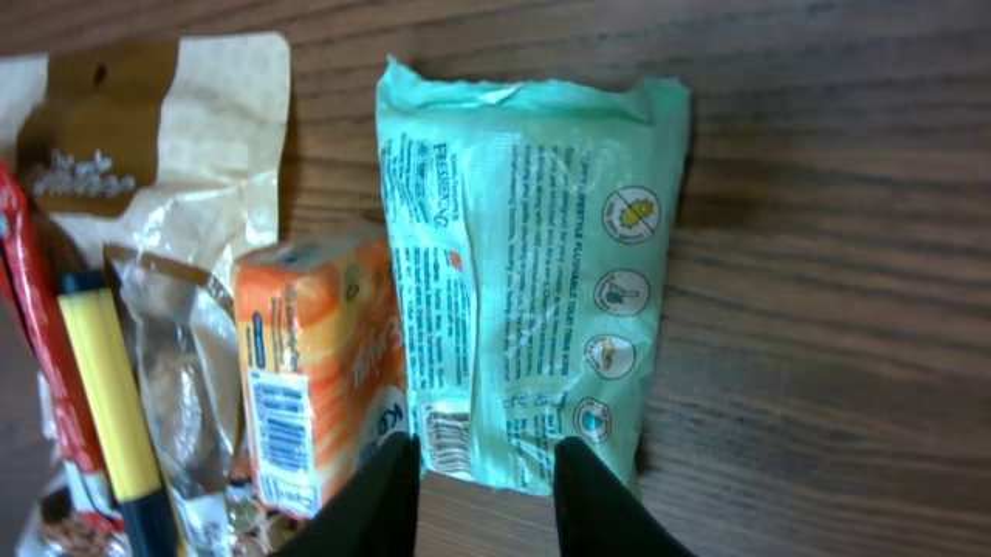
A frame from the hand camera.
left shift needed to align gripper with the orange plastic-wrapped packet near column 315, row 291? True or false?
True.
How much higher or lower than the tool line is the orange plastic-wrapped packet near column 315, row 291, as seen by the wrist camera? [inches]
0.8 inches up.
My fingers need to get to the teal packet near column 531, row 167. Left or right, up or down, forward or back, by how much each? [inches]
0.4 inches right / 1.8 inches up / 1.6 inches forward.
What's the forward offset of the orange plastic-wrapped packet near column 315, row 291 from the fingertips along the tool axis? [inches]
1.2 inches.
